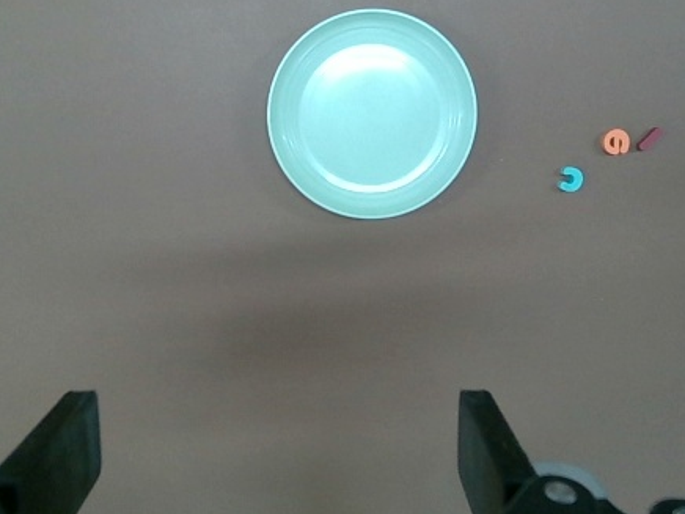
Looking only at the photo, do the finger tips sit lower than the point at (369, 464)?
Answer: No.
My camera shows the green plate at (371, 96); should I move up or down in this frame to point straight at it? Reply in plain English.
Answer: Judging by the wrist camera, the tool tip reaches alignment with the green plate at (371, 96) by moving up.
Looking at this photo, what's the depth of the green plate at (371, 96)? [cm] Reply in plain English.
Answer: The camera is separated from the green plate at (371, 96) by 58.8 cm.
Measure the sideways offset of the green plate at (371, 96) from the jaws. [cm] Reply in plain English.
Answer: The sideways correction needed to align the end effector with the green plate at (371, 96) is 6.0 cm right.
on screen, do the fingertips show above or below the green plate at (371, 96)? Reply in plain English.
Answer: In the shot, the fingertips are below the green plate at (371, 96).
